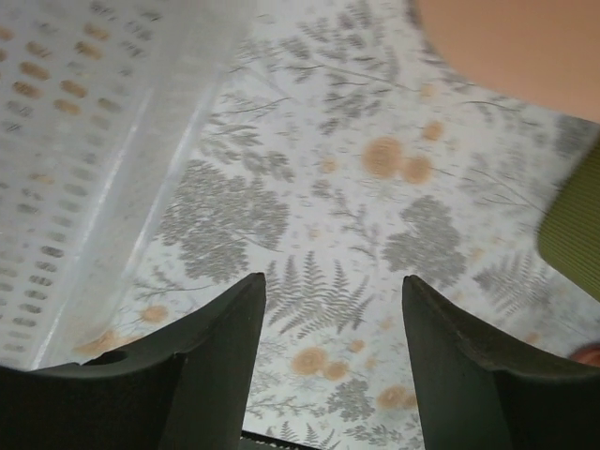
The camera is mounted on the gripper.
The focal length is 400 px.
Checking: how far is pixel (144, 312) from my camera right now?
(a) 37.0 cm (b) 69.0 cm
-> a
What's the z-distance of pixel (535, 340) from the camera?
(a) 55.3 cm (b) 15.5 cm (c) 8.2 cm (d) 29.3 cm
-> a
Let me know the depth of pixel (337, 229).
(a) 38.4 cm (b) 23.1 cm
-> a
In terms of distance from the camera, by what margin does pixel (422, 232) exceed pixel (53, 27)?
(a) 23.1 cm (b) 38.2 cm
-> a
Straight-line distance, pixel (547, 33) to pixel (422, 232)?
(a) 95.9 cm (b) 24.6 cm (c) 12.4 cm (d) 48.5 cm
-> b
